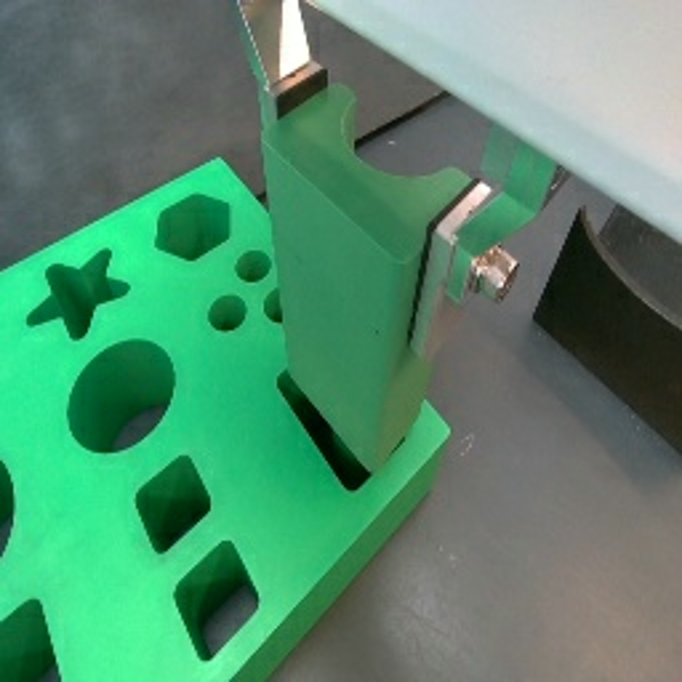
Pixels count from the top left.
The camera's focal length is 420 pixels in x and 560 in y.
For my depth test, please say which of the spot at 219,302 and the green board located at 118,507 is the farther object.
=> The spot at 219,302.
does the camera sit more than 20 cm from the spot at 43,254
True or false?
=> True.
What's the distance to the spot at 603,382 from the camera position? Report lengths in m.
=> About 0.282 m.
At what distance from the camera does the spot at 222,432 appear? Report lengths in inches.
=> About 8.0 in.
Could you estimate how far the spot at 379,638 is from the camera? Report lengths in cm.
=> About 20.7 cm.
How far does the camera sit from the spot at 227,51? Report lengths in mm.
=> About 344 mm.
